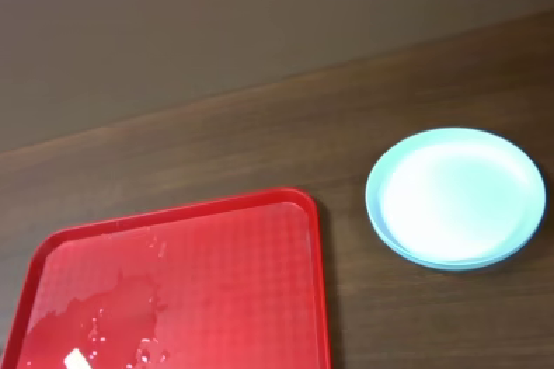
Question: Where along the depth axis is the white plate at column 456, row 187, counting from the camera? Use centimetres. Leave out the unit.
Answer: 52.8

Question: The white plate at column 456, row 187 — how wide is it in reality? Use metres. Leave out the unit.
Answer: 0.185

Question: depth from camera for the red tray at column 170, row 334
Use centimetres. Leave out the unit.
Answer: 52.9

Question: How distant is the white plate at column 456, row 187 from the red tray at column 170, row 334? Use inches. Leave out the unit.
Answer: 14.7

